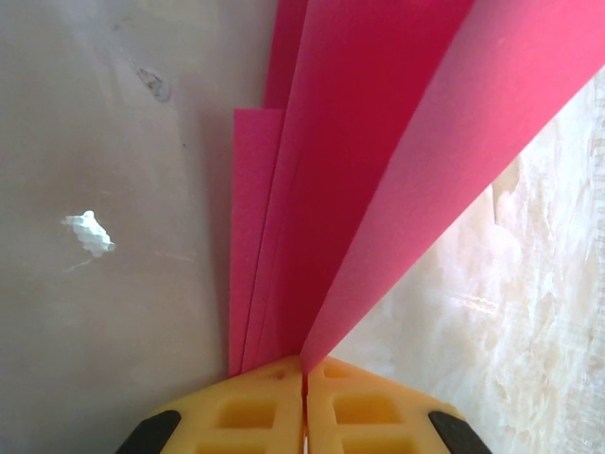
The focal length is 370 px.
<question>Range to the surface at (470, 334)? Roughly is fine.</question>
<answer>Depth: 15 centimeters.</answer>
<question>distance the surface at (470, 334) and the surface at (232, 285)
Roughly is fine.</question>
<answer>Approximately 11 centimeters.</answer>
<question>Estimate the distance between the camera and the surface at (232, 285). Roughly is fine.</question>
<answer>Estimated at 8 centimeters.</answer>
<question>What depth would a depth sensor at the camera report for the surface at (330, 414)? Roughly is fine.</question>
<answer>Close to 6 centimeters.</answer>
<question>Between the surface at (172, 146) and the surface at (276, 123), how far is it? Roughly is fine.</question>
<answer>2 centimeters</answer>
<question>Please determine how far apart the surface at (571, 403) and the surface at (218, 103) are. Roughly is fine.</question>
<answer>That's roughly 34 centimeters.</answer>
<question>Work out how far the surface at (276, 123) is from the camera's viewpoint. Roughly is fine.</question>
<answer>Roughly 7 centimeters from the viewpoint.</answer>
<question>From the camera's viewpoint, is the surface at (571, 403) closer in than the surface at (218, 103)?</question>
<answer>no</answer>
